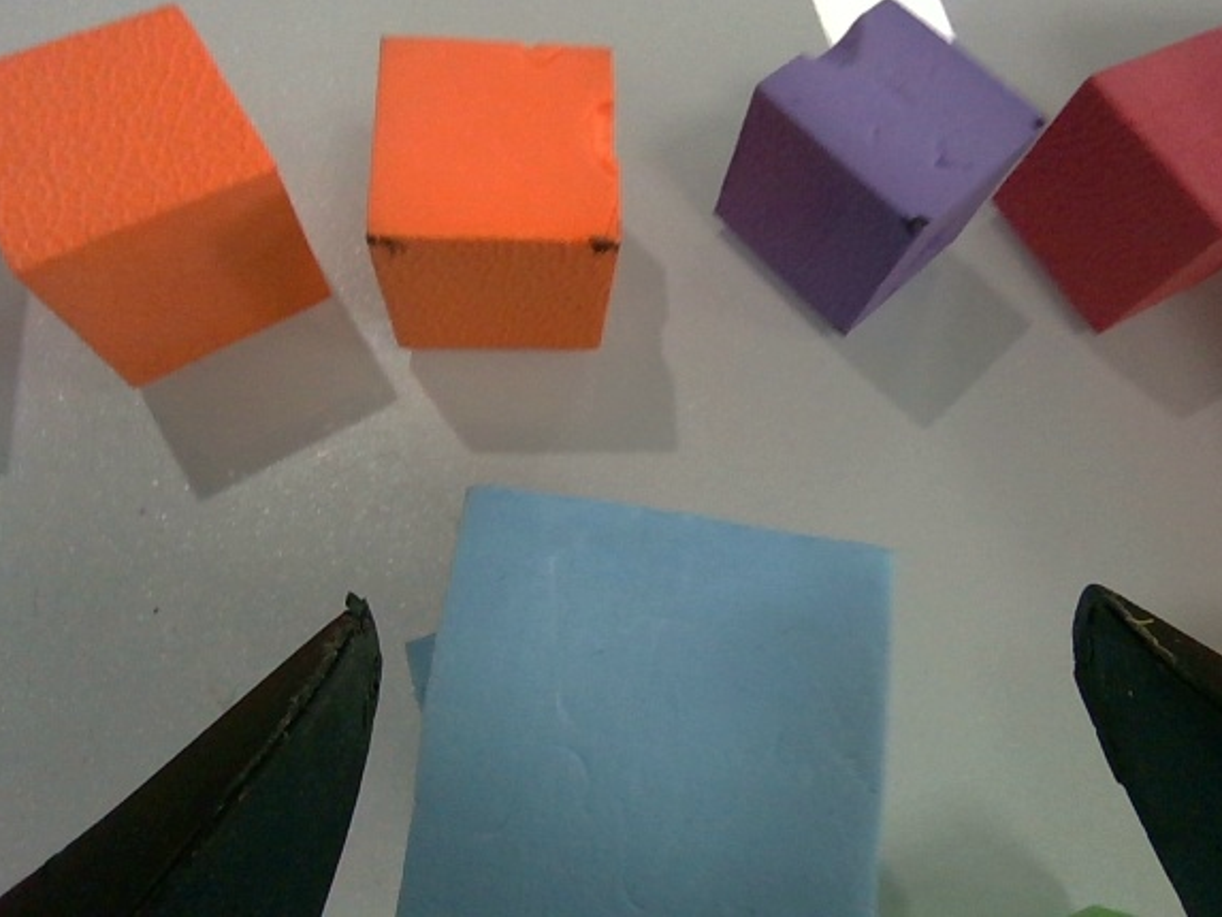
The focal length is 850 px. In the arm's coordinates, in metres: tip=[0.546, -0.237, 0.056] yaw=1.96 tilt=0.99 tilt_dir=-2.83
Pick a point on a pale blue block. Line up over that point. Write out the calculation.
Pale blue block: pixel (657, 704)
Where the gripper would land: (682, 618)
Error right in the image ≈ -0.004 m
Error up in the image ≈ -0.011 m
Image right, in the arm's axes = (cos(yaw), sin(yaw)) = (cos(1.96), sin(1.96)) = (-0.379, 0.925)
Image up, in the arm's axes = (-sin(yaw), cos(yaw)) = (-0.925, -0.379)
Move = error right * image right + error up * image up = -0.004 * (-0.379, 0.925) + (-0.011) * (-0.925, -0.379) = (0.012, 0.000) m
Target = tip + move = (0.546, -0.237) + (0.012, 0.000) = (0.558, -0.237) m
Distance to move = sqrt(0.012^2 + 0.000^2) = 0.012 m
Lined up already (within 0.02 m)? 0.012 < 0.02, so yes
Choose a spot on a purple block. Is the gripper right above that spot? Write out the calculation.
Purple block: pixel (875, 143)
Where the gripper would land: (682, 618)
Error right in the image ≈ 0.062 m
Error up in the image ≈ 0.135 m
Image right, in the arm's axes = (cos(yaw), sin(yaw)) = (cos(1.96), sin(1.96)) = (-0.379, 0.925)
Image up, in the arm's axes = (-sin(yaw), cos(yaw)) = (-0.925, -0.379)
Move = error right * image right + error up * image up = 0.062 * (-0.379, 0.925) + 0.135 * (-0.925, -0.379) = (-0.148, 0.006) m
Target = tip + move = (0.546, -0.237) + (-0.148, 0.006) = (0.398, -0.231) m
Distance to move = sqrt((-0.148)^2 + 0.006^2) = 0.148 m
Lined up (within 0.02 m)? 0.148 >= 0.02, so no
